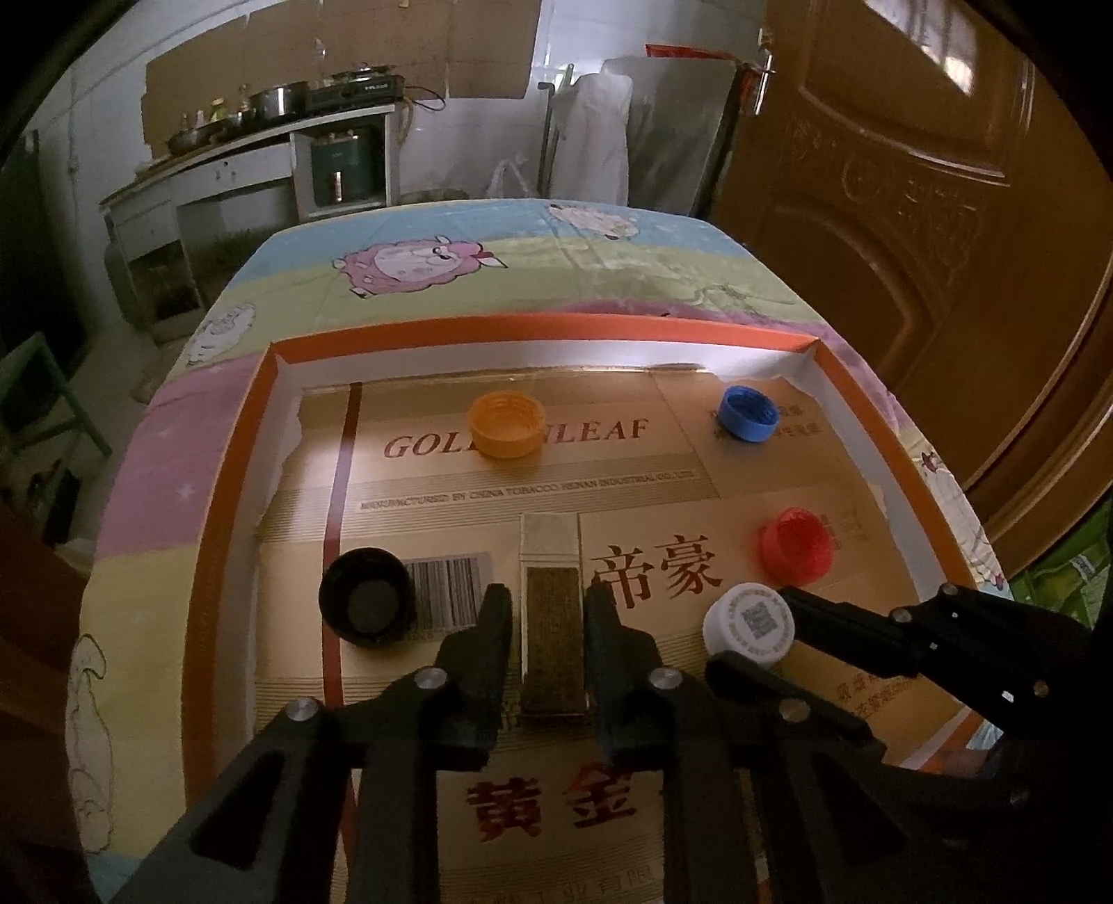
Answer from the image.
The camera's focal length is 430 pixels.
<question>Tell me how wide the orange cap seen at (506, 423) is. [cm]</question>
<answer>Approximately 3.0 centimetres</answer>
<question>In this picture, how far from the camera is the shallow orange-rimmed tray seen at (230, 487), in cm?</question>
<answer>Approximately 11.9 centimetres</answer>
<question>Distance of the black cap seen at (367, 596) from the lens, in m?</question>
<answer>Approximately 0.122 metres</answer>
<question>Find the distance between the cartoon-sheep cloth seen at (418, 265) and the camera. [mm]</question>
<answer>Approximately 275 millimetres</answer>
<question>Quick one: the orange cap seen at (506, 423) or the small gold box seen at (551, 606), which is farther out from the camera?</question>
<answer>The orange cap</answer>
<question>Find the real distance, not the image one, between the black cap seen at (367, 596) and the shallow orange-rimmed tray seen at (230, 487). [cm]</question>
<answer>Approximately 6.5 centimetres</answer>
